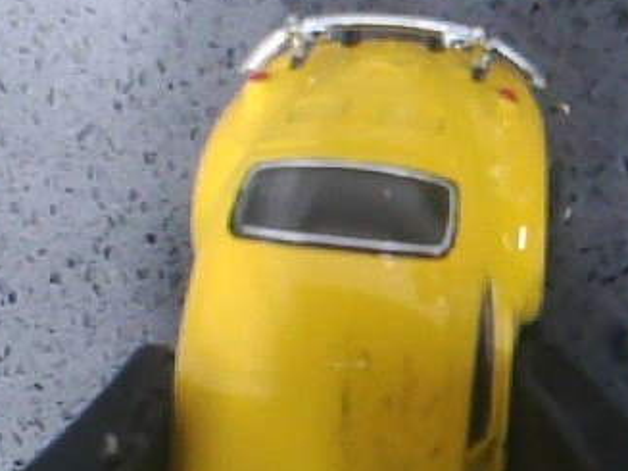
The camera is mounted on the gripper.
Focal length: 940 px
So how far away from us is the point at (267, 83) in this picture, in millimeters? approximately 114 millimeters
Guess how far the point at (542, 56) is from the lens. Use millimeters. approximately 128 millimeters
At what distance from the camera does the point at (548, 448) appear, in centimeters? approximately 9.2 centimeters
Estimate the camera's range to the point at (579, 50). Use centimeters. approximately 12.6 centimeters
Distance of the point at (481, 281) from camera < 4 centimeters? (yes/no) no
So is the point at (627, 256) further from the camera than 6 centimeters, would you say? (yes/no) yes
